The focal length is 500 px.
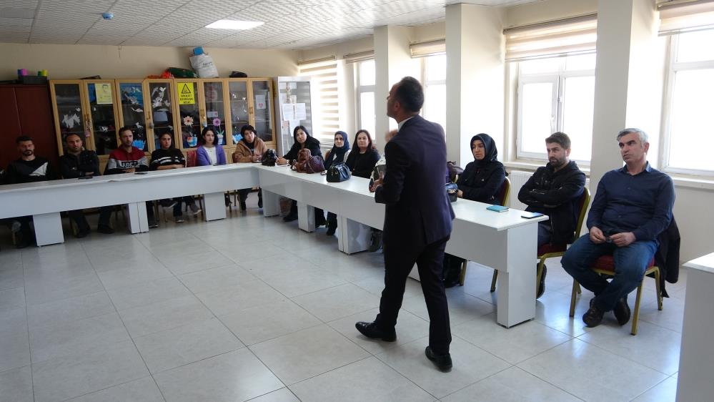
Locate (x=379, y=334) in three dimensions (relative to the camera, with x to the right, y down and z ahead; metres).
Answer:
(0.14, 0.81, 3.06)

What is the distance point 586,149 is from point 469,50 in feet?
5.28

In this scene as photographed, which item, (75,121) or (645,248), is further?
(75,121)

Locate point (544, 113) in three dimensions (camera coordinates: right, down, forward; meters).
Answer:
(2.08, -0.97, 5.56)

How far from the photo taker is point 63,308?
12.4 ft

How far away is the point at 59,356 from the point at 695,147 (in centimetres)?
507

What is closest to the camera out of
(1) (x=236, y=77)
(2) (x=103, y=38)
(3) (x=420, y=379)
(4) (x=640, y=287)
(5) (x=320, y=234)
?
(3) (x=420, y=379)

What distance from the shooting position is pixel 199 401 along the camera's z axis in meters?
2.50

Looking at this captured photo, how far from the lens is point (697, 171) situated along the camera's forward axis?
4.27 metres

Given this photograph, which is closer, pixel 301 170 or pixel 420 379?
pixel 420 379

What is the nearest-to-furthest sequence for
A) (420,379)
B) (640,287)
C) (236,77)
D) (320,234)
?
(420,379)
(640,287)
(320,234)
(236,77)

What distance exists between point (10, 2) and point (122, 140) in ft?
8.00

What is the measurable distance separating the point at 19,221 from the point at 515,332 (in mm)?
5493

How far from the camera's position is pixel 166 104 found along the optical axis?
308 inches

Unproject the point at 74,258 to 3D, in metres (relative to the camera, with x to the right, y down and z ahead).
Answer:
(-2.85, 0.58, 5.07)

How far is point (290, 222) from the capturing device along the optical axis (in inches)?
248

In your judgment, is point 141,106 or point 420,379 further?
point 141,106

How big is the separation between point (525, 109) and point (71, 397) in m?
5.07

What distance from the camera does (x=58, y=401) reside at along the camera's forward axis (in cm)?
255

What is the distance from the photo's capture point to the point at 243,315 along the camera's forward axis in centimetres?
353

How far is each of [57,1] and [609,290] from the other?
16.3 feet

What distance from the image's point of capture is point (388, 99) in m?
2.70

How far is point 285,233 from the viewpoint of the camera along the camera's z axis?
18.9 feet
